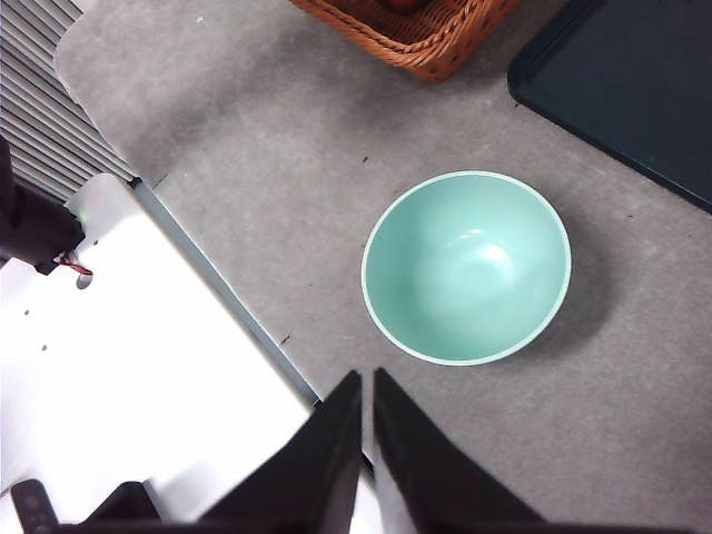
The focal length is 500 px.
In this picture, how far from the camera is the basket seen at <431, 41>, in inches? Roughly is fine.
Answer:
approximately 14 in
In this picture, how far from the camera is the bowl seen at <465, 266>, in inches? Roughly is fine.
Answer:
approximately 14 in
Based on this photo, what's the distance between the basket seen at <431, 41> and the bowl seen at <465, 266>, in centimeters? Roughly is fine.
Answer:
approximately 16 cm
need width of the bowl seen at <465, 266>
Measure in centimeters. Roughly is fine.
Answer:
approximately 13 cm
